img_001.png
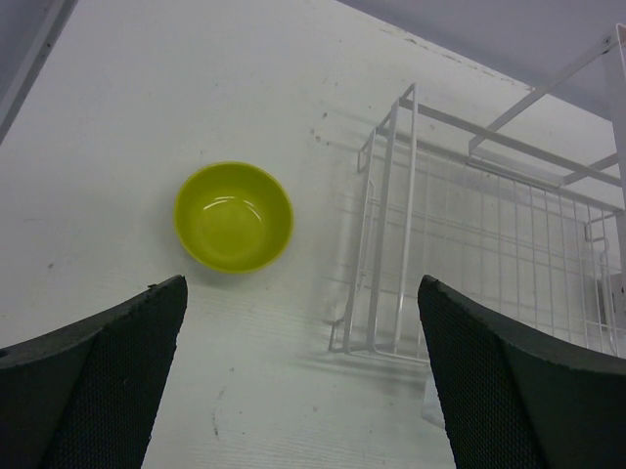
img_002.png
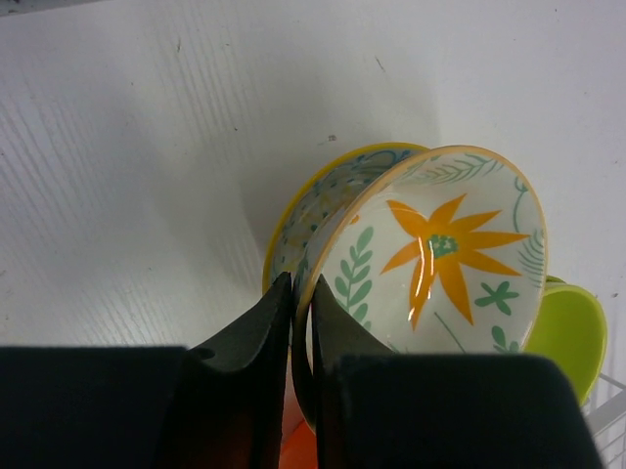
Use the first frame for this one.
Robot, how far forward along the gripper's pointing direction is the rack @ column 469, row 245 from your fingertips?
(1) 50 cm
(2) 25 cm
(2)
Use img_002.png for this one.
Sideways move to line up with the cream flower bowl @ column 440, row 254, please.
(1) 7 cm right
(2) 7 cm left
(1)
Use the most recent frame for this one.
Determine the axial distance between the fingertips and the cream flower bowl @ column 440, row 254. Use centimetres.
4 cm
